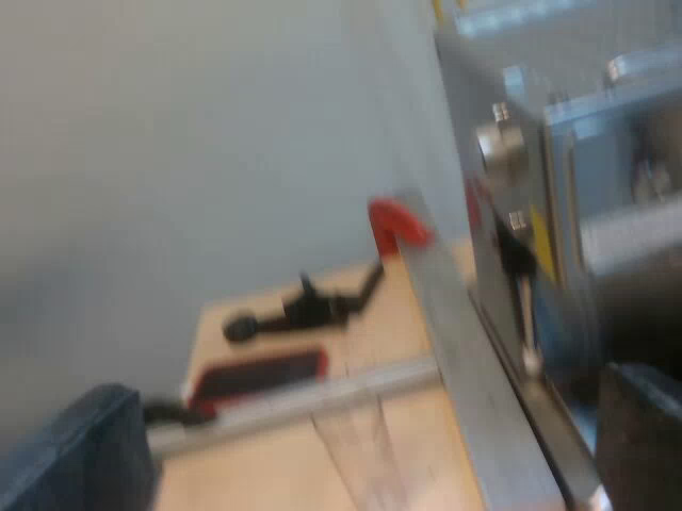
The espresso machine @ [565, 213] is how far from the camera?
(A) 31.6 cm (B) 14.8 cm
(A) 31.6 cm
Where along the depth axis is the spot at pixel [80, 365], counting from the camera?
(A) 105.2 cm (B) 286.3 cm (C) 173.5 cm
(A) 105.2 cm
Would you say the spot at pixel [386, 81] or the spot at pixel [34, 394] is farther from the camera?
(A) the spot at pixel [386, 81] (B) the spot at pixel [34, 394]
(B) the spot at pixel [34, 394]
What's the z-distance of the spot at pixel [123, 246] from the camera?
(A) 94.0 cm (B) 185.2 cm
(A) 94.0 cm
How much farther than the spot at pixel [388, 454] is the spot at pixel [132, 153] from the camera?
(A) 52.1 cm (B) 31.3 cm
(B) 31.3 cm
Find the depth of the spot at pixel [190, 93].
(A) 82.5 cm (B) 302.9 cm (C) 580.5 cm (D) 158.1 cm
(A) 82.5 cm
